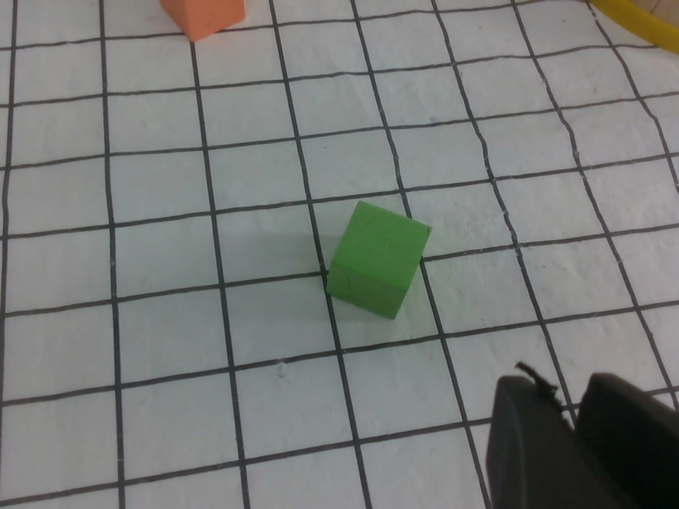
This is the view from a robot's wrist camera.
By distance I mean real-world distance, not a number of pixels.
A straight line from the spot at column 182, row 150 to the spot at column 260, row 430 would be 5.9 inches long.
A straight line from the spot at column 201, row 393 to the spot at column 198, row 195 would be 3.9 inches long.
A straight line from the spot at column 533, row 304 to the spot at column 289, row 448 would be 5.3 inches long.
Of the spot at column 533, row 304 and the spot at column 289, row 448, the camera is closer to the spot at column 289, row 448.
From the lens, the spot at column 260, row 430 is about 10.5 inches away.
From where the picture was taken, the spot at column 201, row 393 is about 10.7 inches away.
